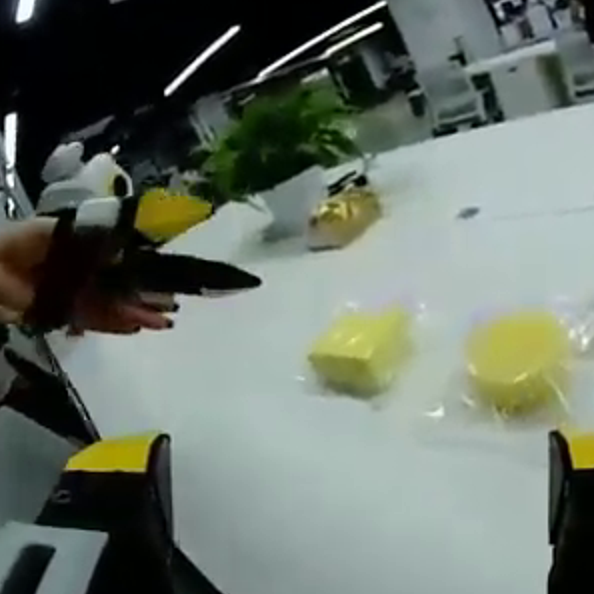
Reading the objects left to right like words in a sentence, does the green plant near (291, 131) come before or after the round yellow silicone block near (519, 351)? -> before
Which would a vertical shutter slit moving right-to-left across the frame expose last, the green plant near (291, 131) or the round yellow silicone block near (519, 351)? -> the green plant
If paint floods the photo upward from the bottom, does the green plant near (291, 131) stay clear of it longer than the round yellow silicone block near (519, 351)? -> yes
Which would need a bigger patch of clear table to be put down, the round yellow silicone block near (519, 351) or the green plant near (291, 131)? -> the green plant
